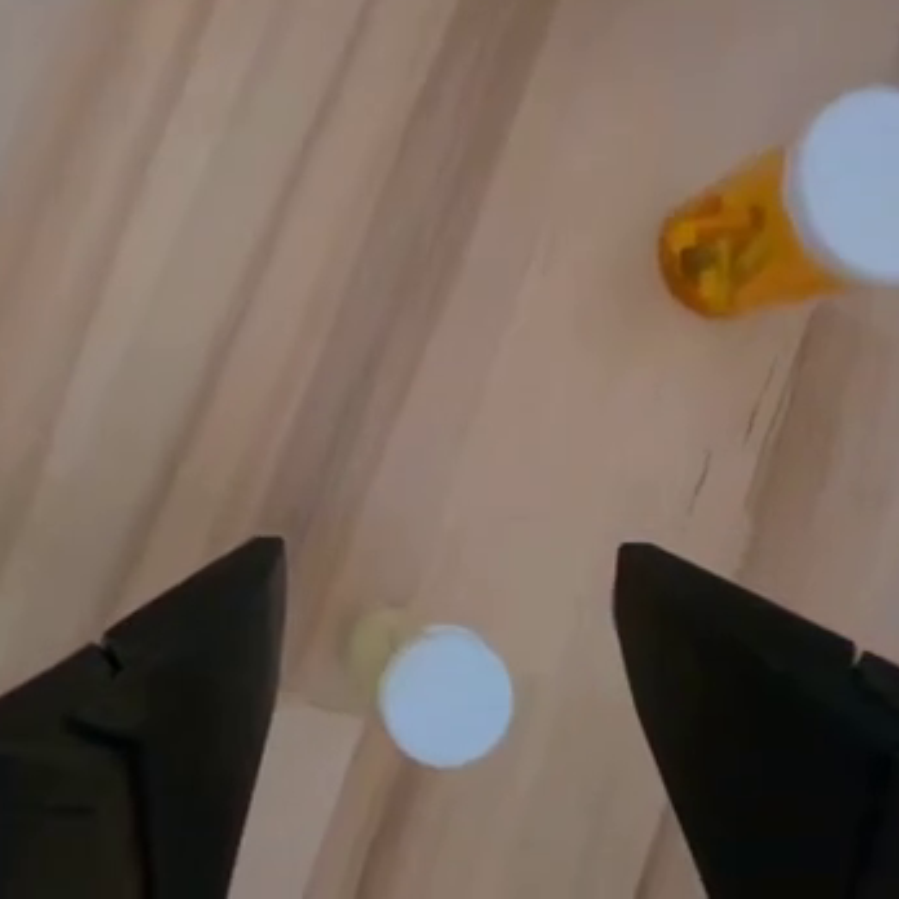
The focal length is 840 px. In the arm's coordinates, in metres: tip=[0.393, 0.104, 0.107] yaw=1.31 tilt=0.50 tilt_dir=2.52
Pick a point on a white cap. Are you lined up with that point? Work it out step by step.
White cap: pixel (877, 184)
Going straight down, the gripper lands at: (346, 564)
Gap right in the image ≈ 0.112 m
Gap up in the image ≈ 0.087 m
Image right, in the arm's axes = (cos(yaw), sin(yaw)) = (cos(1.31), sin(1.31)) = (0.258, 0.966)
Image up, in the arm's axes = (-sin(yaw), cos(yaw)) = (-0.966, 0.258)
Move = gap right × image right + gap up × image up = 0.112 × (0.258, 0.966) + 0.087 × (-0.966, 0.258) = (-0.055, 0.131) m
Target = tip + move = (0.393, 0.104) + (-0.055, 0.131) = (0.338, 0.235) m
Length of the move = √((-0.055)² + 0.131²) = 0.142 m
Lined up (within 0.02 m)? 0.142 ≥ 0.02, so no
